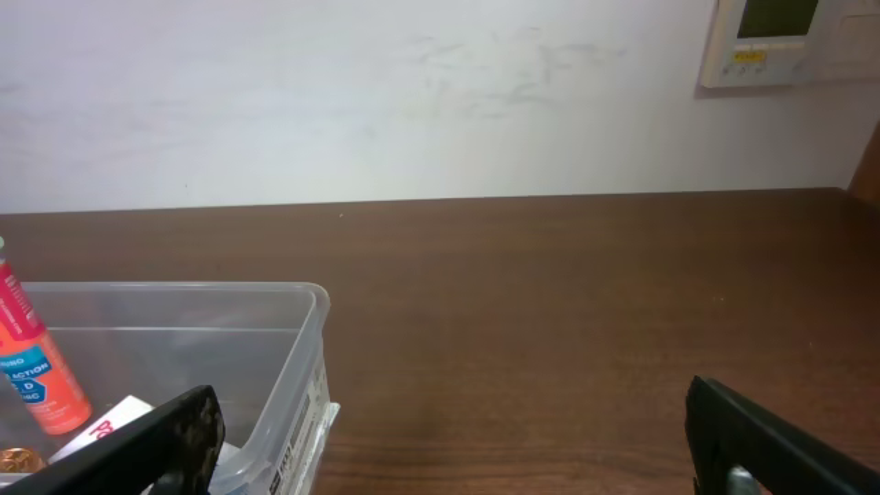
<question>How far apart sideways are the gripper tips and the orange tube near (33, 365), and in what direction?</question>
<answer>9.9 in to the left to line up with the orange tube near (33, 365).</answer>
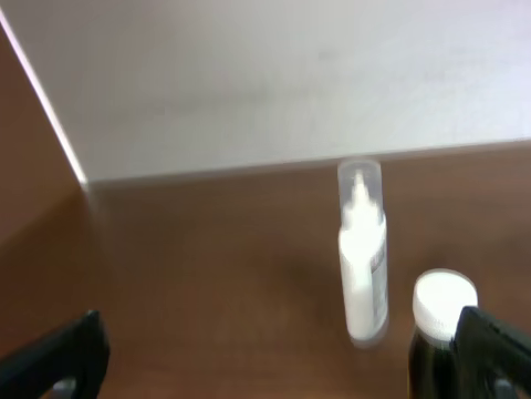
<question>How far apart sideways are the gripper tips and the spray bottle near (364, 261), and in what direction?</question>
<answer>2.2 in to the right to line up with the spray bottle near (364, 261).</answer>
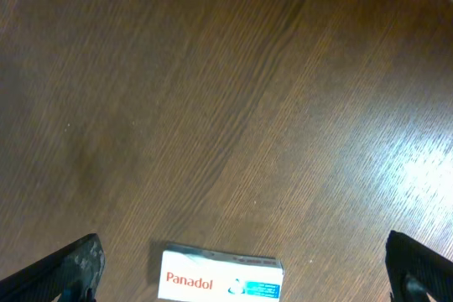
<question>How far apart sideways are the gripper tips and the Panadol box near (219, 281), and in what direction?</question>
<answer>0.6 in to the left to line up with the Panadol box near (219, 281).</answer>
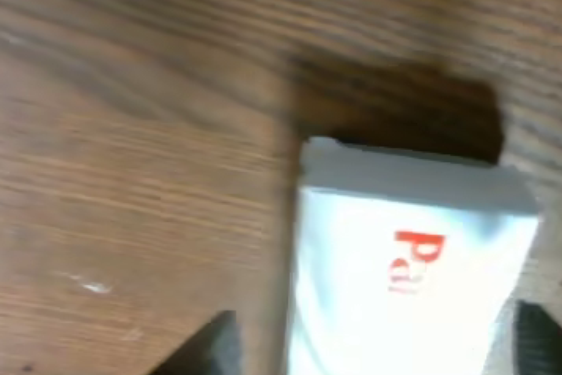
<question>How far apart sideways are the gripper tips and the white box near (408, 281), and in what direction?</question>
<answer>0.4 in to the right to line up with the white box near (408, 281).</answer>
